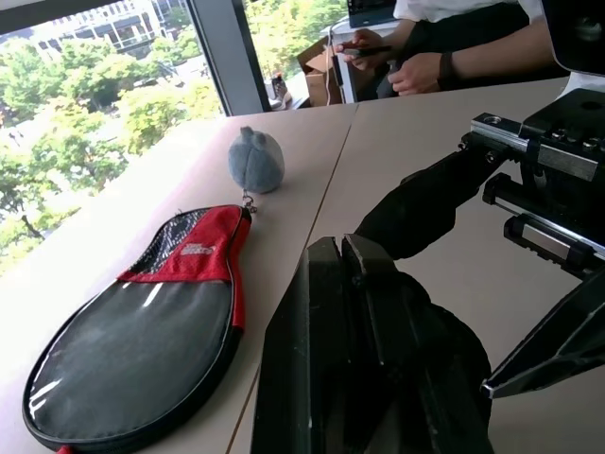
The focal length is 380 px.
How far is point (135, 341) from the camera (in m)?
0.30
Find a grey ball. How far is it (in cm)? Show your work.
Position in the image: (255, 159)
Endpoints: (228, 160), (284, 160)
Span in pixels = 284 - 228 = 56 px
Physical span: about 6.6 cm
Depth = focal length * physical span / span in pixels = 380 * 6.6 / 56 = 44.8 cm
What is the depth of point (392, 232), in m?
0.14
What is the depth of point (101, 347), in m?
0.30
